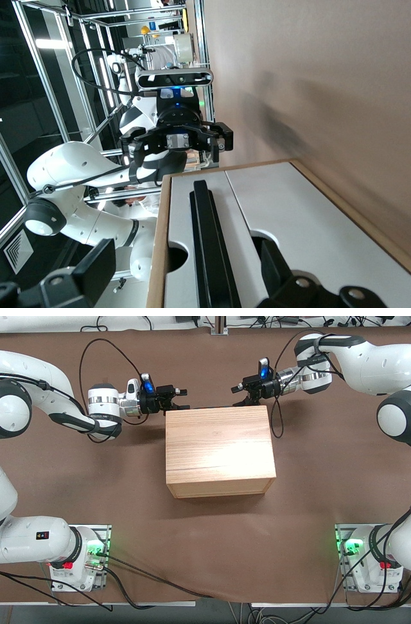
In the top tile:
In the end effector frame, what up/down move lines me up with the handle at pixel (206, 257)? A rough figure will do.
Down 19 mm.
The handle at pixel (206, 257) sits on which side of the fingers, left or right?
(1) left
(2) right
(2)
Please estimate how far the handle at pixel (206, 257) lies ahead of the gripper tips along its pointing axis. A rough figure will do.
19 mm.
